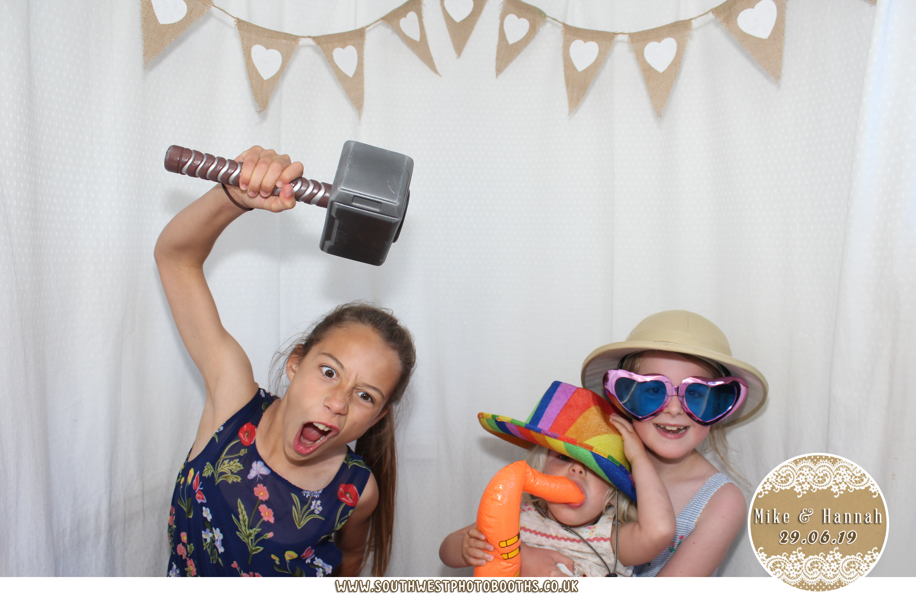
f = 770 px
> If you measured straight from pixel <586, 260> to the toy hammer at pixel <344, 201> with a ruler, what would you get (cm)?
63
> Tell me how far into the scene the toy hammer sits, measured from the camera. Use cm.
99
> Distance of the orange inflatable toy at pixel <509, 510> from the lens (cm)?
108
> Can you tell how far pixel <601, 424> is from the camera (cm)?
123
> Tell me how far into the scene the rainbow striped cowboy hat sits, measured from the camera. Use cm.
122
> Estimate, in the real 3D scene, the distance from the rainbow striped cowboy hat at pixel <571, 431> to pixel <601, 424>. Use cm.
5
